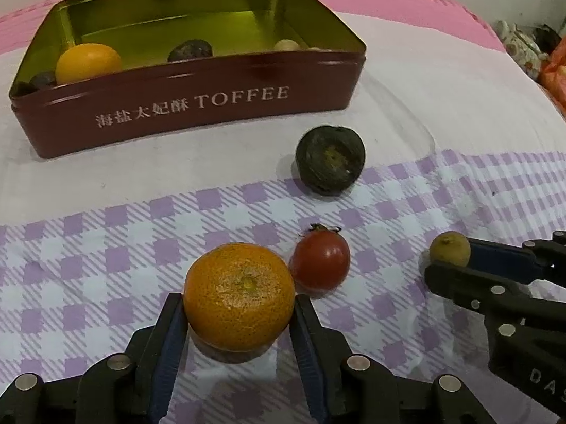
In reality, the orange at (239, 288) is 4cm wide.
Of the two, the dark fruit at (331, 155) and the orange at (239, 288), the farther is the dark fruit.
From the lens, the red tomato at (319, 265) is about 14cm away.
